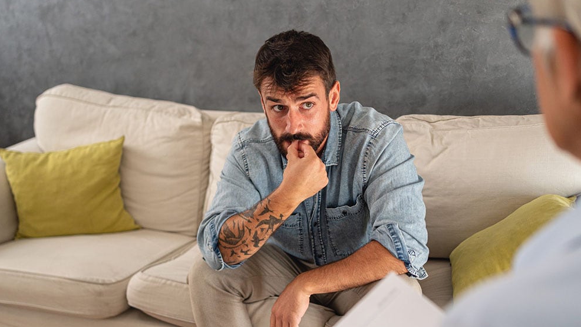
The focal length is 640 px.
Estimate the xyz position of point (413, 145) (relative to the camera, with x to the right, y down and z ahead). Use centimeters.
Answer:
(39, -6, 206)

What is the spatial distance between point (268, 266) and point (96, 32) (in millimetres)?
1629

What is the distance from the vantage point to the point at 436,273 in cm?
192

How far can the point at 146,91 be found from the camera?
2.85 m

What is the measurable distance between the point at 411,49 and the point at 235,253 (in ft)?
3.80

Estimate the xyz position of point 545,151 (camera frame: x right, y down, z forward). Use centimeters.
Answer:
(76, -3, 192)

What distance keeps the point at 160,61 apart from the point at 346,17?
856 mm

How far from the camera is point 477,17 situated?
230cm

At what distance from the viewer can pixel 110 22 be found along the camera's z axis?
284 centimetres

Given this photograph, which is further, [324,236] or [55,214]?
[55,214]

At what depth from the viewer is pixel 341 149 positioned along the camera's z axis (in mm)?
1772

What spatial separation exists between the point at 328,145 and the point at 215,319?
552mm

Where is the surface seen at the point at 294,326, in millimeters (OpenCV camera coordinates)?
(11, 397, 1556)

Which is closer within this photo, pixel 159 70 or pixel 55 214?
pixel 55 214

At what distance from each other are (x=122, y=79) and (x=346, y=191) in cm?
150

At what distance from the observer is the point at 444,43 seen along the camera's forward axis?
235 cm

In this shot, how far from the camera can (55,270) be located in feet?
6.79

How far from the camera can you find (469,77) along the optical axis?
235 centimetres

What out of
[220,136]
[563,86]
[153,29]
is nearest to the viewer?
[563,86]

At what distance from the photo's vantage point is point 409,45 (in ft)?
7.86

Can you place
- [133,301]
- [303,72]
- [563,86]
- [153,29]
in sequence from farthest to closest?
[153,29] > [133,301] > [303,72] > [563,86]

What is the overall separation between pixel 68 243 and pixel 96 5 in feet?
3.70
